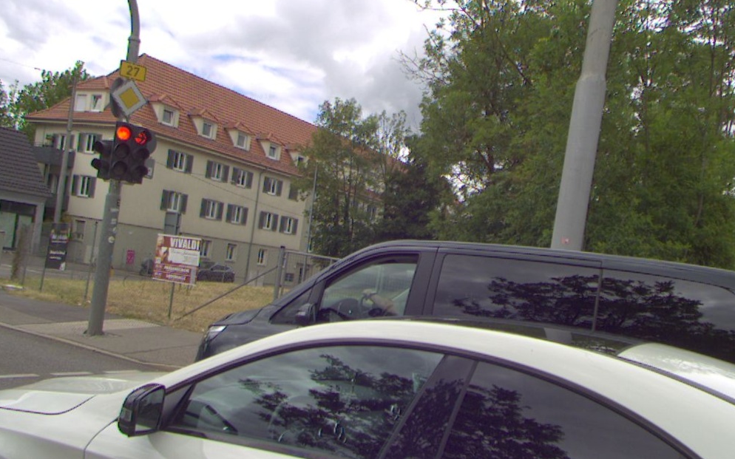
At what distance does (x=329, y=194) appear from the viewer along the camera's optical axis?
43302mm

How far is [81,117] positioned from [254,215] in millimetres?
15300

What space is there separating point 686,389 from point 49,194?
4792 cm

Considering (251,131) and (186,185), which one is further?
(251,131)

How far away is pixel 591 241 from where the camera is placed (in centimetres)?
1079

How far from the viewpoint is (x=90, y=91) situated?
171 feet

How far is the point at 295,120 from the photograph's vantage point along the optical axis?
7106 cm

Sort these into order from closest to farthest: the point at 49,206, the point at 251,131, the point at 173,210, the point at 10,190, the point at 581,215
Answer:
the point at 581,215, the point at 10,190, the point at 49,206, the point at 173,210, the point at 251,131

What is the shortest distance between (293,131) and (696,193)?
6009 cm

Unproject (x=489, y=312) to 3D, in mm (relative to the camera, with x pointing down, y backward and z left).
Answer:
(272, -2458, -416)

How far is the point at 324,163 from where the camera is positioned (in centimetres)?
4337

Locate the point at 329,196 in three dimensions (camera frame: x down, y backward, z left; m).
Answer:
(-1.78, -42.83, 2.23)

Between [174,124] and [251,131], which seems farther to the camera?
[251,131]

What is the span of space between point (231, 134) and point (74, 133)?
12.0 metres

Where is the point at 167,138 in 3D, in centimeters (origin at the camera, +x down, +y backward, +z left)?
(-601, -5170, 1386)

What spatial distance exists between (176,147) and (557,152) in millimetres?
44575

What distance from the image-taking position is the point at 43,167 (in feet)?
175

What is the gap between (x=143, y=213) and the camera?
168 feet

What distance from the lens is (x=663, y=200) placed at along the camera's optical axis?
11.4m

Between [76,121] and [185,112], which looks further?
[185,112]

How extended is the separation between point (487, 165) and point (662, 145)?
1423 centimetres

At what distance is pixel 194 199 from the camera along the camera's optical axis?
55081 millimetres

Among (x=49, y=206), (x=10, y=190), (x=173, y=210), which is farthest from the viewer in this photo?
(x=173, y=210)
